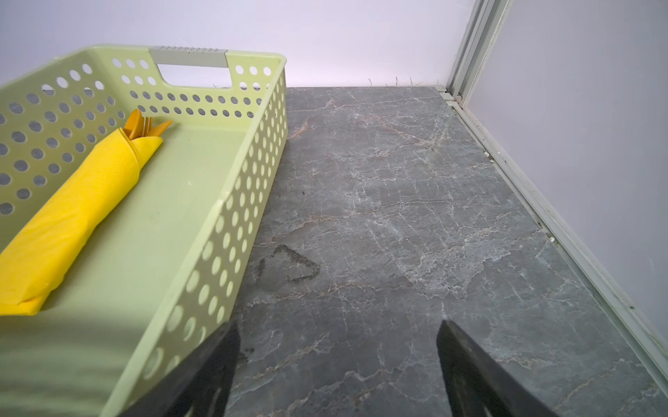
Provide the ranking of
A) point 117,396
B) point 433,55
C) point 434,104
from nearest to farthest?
1. point 117,396
2. point 434,104
3. point 433,55

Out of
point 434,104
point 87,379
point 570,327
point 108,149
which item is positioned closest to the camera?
point 87,379

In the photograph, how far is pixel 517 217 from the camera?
0.229 metres

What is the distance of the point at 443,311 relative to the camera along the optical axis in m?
0.171

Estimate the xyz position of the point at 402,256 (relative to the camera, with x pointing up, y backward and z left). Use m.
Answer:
(-0.044, -0.197, -0.054)

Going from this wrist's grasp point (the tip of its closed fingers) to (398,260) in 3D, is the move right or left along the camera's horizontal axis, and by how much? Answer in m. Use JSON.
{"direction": "right", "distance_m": 0.052}

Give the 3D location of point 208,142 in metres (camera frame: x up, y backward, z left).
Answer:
(0.065, -0.278, 0.154)

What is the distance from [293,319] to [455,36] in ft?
1.527

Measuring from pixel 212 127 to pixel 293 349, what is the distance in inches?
10.28

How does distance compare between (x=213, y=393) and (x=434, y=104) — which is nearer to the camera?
(x=213, y=393)

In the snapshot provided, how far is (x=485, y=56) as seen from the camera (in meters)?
0.374

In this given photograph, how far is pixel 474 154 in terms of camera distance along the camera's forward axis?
0.289 m

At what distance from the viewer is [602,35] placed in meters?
0.223

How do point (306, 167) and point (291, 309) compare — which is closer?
point (291, 309)

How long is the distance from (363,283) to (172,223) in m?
0.173

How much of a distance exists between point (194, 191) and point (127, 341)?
4.84 inches

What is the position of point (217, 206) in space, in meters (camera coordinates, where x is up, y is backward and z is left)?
(-0.003, -0.126, 0.065)

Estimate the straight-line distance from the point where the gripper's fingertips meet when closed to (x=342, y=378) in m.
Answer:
0.072

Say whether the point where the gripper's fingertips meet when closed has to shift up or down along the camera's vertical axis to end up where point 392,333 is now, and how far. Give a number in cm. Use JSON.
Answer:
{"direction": "down", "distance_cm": 3.5}

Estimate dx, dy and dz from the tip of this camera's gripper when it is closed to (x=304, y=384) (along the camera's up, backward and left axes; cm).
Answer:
(-5.4, -4.8, 1.9)

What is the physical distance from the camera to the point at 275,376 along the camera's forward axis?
0.471ft

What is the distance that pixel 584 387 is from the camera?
145mm

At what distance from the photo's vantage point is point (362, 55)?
40.0cm

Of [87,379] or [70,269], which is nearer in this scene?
[87,379]

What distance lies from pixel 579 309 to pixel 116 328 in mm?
328

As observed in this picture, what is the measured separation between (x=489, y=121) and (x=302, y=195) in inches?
12.77

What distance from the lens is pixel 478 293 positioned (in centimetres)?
18.0
